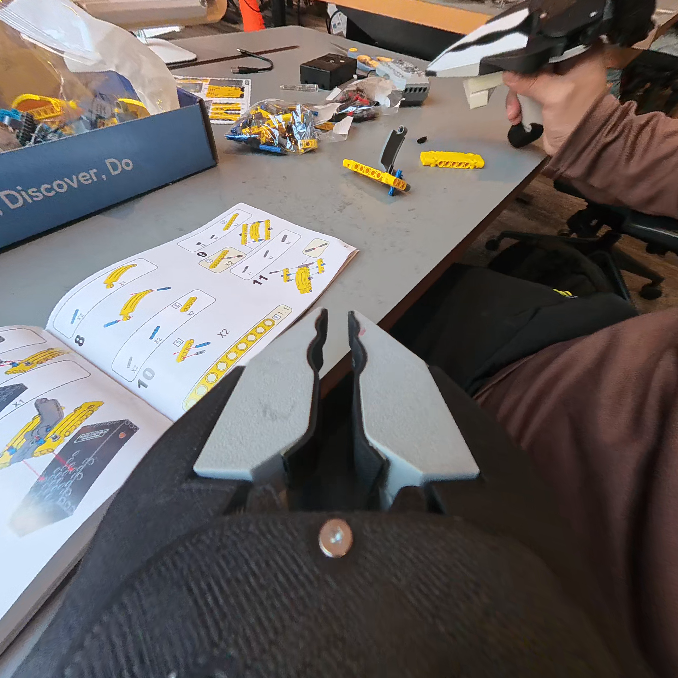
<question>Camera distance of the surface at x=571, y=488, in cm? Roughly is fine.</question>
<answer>15</answer>
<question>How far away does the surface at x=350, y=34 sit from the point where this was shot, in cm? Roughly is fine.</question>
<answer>80</answer>
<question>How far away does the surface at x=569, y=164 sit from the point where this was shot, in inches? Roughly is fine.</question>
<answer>13</answer>
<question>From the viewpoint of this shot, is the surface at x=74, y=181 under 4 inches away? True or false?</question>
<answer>false</answer>
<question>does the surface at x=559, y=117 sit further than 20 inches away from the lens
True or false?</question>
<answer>false</answer>
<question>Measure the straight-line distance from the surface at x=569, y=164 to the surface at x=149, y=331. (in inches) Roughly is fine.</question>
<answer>19</answer>
